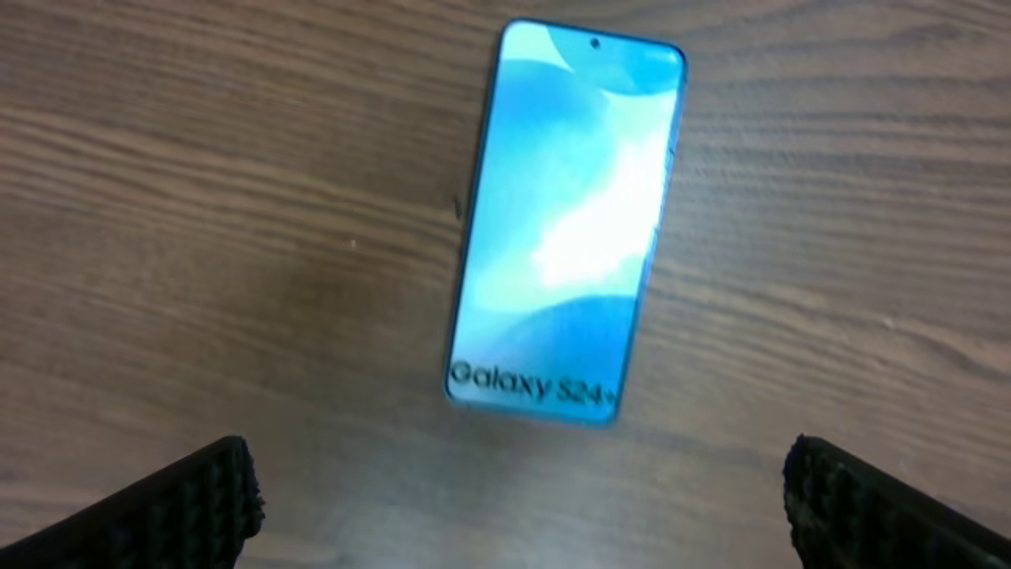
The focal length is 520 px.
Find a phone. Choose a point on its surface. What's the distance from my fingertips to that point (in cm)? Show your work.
Where the fingertips would meet: pixel (502, 467), depth ≈ 9.5 cm
Phone: pixel (588, 86), depth ≈ 19.9 cm
Ahead = object depth − fingertip depth = 19.9 − 9.5 = 10.4 cm
Right of the fingertips ≈ 3.3 cm
Down from the fingertips ≈ -11.1 cm
Straight-line distance = √(ahead² + right² + down²) = √(10.4² + 3.3² + (-11.1)²) = 15.6 cm
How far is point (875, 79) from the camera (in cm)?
20.8
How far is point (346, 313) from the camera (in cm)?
22.1
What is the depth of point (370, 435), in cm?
22.7
